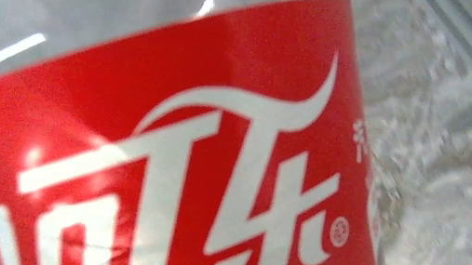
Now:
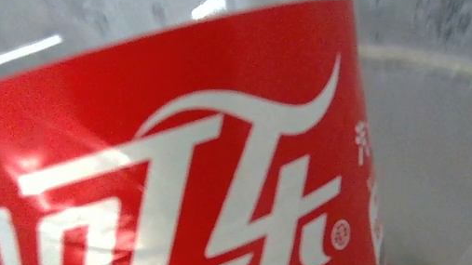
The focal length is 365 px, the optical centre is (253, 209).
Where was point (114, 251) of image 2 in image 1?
moved
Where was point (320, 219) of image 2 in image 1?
moved
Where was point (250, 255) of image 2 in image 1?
moved
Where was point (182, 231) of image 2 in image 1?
moved
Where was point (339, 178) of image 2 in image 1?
moved
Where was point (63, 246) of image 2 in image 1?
moved
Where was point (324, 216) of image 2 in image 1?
moved
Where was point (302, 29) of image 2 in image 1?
moved
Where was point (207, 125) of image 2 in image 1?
moved
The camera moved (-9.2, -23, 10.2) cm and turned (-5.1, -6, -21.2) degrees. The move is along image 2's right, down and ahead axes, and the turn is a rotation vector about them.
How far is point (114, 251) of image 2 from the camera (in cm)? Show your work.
In image 1: it moved, so can't triangulate
Depth ≈ 4.9 cm
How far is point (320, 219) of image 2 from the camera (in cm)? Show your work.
In image 1: it moved, so can't triangulate
Depth ≈ 5.8 cm
